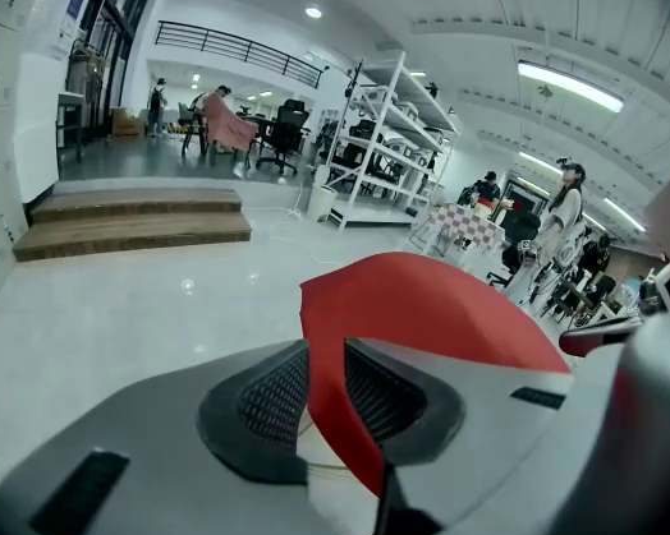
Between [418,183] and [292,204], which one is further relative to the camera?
[418,183]

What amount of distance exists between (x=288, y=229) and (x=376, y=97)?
5.289 feet

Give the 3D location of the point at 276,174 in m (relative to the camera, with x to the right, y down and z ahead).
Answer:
(-0.751, -1.208, 2.250)

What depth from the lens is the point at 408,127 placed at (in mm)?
1861

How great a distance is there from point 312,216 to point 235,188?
859 mm

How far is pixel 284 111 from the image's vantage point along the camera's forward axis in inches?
89.54

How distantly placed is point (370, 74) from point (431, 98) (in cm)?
75.3

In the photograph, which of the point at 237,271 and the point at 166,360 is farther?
the point at 237,271

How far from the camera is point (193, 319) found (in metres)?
0.737

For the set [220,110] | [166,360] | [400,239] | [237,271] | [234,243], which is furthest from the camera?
[400,239]

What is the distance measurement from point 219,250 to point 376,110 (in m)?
1.990

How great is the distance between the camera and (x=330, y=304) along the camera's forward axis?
21.2cm

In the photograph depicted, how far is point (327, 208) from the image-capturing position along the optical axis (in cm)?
204.9

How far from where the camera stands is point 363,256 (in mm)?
1779

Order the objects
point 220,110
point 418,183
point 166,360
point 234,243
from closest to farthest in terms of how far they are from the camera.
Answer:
point 166,360
point 234,243
point 220,110
point 418,183

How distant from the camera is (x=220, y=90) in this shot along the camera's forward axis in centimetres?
193.5

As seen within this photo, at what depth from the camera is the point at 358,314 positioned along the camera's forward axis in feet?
0.676

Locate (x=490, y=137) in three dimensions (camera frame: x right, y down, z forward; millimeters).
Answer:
(4054, -3215, 3550)

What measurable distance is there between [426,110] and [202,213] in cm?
290.0

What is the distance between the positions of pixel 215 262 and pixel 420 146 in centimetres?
336.4

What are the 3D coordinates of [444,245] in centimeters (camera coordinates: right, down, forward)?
(161.3, -29.6, 263.4)

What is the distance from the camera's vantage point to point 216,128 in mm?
1625
